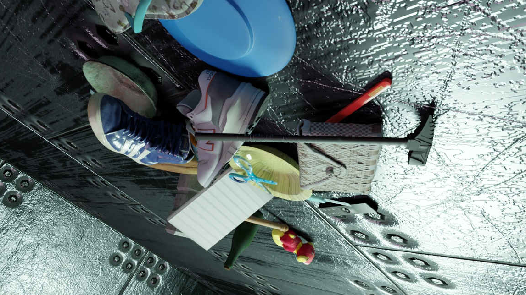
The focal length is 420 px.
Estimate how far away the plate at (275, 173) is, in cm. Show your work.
Edge pixels: (234, 155), (312, 193)
Real span across the line of sight ≈ 17.1 cm
Span in pixels = √((312 - 234)² + (193 - 155)²) = 87 px
Distance from the camera = focal length × real span / span in pixels = 420 × 17.1 / 87 = 82.6 cm
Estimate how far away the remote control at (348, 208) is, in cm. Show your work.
Edge pixels: (318, 208), (376, 204)
Real span across the line of sight ≈ 12.1 cm
Span in pixels = √((376 - 318)² + (208 - 204)²) = 58 px
Distance from the camera = focal length × real span / span in pixels = 420 × 12.1 / 58 = 87.6 cm
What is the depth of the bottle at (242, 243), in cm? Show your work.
Edge pixels: (259, 210), (227, 270)
Real span across the line of sight ≈ 18.3 cm
Span in pixels = √((259 - 227)² + (270 - 210)²) = 68 px
Distance from the camera = focal length × real span / span in pixels = 420 × 18.3 / 68 = 113.0 cm
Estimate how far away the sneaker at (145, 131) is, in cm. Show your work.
Edge pixels: (87, 114), (193, 157)
Real span across the line of sight ≈ 21.4 cm
Span in pixels = √((193 - 87)² + (157 - 114)²) = 114 px
Distance from the camera = focal length × real span / span in pixels = 420 × 21.4 / 114 = 78.8 cm
